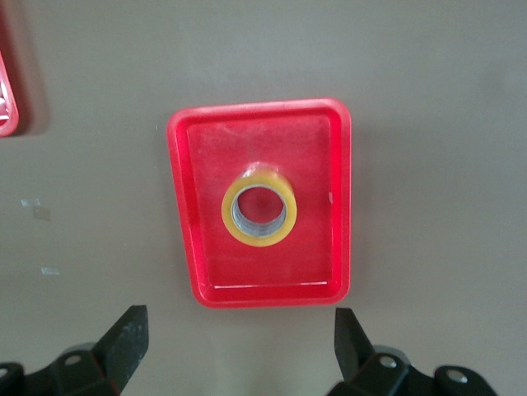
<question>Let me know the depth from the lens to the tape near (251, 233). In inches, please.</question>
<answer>19.4 inches</answer>
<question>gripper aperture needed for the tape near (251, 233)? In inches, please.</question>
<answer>4.5 inches</answer>
